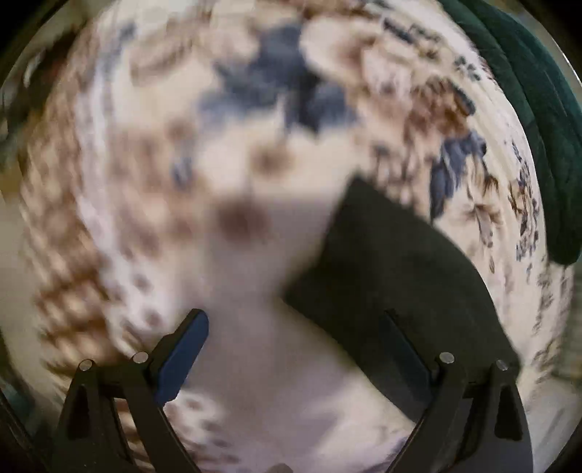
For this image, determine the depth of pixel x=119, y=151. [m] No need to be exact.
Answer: about 0.08 meters
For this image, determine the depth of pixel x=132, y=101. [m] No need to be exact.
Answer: about 0.07 meters
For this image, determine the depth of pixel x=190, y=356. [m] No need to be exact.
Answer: about 0.08 meters
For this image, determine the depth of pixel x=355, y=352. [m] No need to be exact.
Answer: about 0.12 meters
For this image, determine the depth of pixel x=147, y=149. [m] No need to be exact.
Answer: about 0.08 meters
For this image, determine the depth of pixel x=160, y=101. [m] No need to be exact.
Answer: about 0.08 meters
